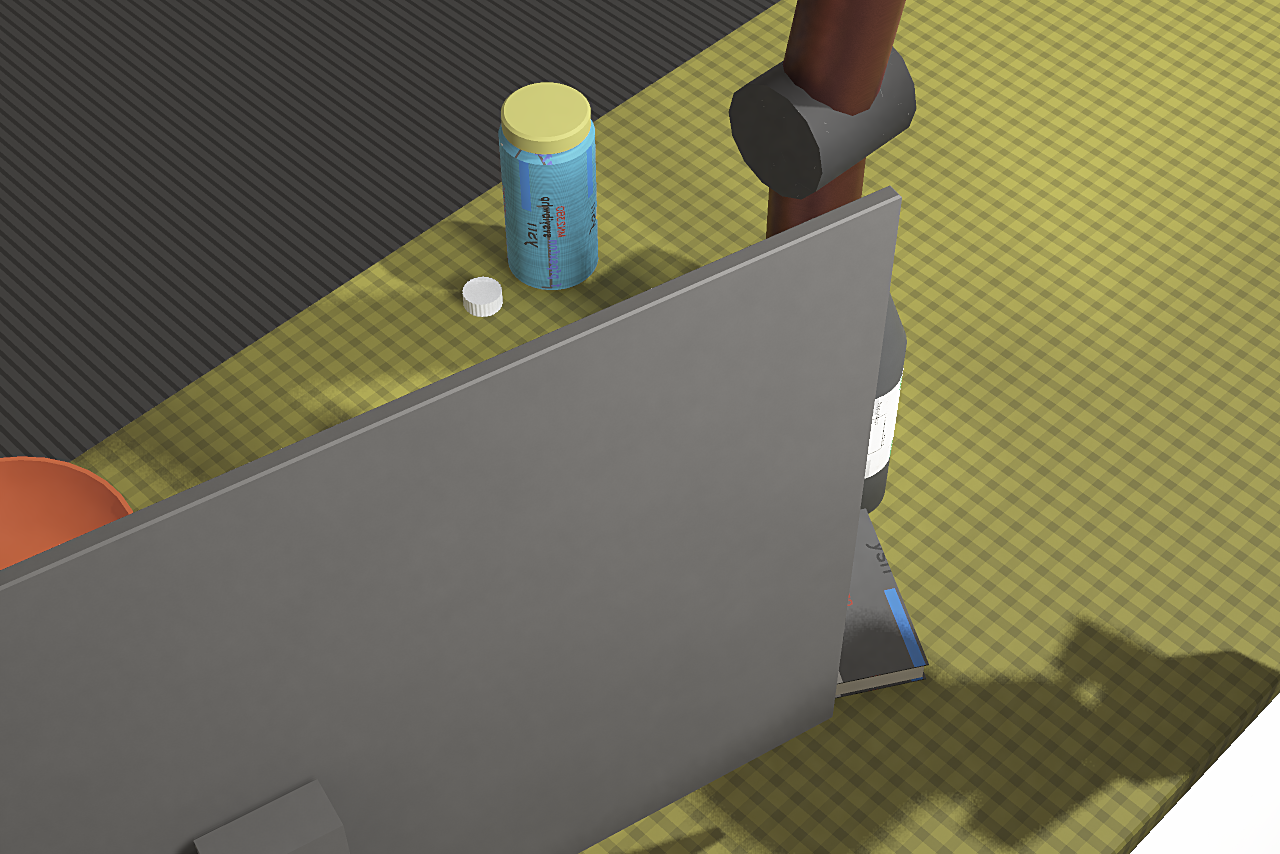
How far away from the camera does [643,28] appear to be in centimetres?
305.9

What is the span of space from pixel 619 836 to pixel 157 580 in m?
0.491

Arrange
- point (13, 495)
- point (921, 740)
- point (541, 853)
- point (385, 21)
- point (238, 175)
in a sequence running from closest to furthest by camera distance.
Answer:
point (541, 853) → point (921, 740) → point (13, 495) → point (238, 175) → point (385, 21)

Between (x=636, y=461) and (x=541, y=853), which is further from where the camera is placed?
(x=541, y=853)

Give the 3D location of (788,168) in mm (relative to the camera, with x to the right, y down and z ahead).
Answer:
(91, -159, 1203)

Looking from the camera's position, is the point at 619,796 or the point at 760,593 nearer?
the point at 760,593

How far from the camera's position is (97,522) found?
1.228 meters

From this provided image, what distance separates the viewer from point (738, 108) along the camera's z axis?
3.963 ft

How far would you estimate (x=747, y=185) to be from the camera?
1455 millimetres

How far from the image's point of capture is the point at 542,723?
881 mm

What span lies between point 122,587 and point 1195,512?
2.599 ft

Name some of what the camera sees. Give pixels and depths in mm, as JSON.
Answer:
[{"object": "cap", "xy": [482, 296], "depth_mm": 1364}]

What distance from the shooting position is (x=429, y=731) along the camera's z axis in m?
0.835

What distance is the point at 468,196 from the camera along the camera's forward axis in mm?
2811

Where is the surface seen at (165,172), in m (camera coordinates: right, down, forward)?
(-0.689, -0.370, 2.846)

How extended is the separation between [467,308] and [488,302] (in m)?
0.018

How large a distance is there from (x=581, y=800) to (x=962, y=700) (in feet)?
1.002

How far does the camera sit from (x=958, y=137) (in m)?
1.489
